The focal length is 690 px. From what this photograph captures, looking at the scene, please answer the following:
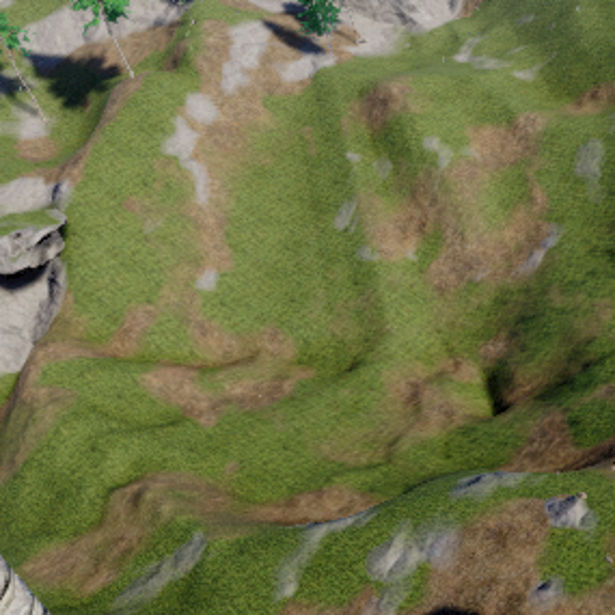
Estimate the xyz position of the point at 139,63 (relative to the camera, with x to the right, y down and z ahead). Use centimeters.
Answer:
(-1574, -2370, 6968)

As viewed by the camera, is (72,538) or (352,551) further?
(72,538)

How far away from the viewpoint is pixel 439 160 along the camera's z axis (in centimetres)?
5270

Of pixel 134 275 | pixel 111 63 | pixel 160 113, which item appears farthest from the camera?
pixel 111 63

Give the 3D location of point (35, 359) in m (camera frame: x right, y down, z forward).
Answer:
(-16.44, 3.16, 46.05)

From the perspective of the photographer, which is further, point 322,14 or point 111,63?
point 111,63

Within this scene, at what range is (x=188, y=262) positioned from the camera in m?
53.5

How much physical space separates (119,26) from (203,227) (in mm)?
29853

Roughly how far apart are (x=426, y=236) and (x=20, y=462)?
29.7m

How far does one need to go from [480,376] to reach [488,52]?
37072mm

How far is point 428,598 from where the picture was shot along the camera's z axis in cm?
2343

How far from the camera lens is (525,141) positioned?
5218 cm

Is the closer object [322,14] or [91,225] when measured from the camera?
[91,225]

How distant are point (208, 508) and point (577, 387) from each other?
64.5ft

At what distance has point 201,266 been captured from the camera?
2097 inches

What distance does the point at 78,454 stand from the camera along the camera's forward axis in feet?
130

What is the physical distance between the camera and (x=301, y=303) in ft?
165

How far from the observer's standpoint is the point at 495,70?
5994 cm

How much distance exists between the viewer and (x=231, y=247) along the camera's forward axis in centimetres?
5449

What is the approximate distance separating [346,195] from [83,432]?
2626cm

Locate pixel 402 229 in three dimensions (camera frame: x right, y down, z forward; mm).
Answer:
(7404, -5913, 51596)

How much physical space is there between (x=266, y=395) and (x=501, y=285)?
17133 mm

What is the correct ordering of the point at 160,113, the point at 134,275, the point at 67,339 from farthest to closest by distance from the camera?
the point at 160,113 > the point at 134,275 > the point at 67,339
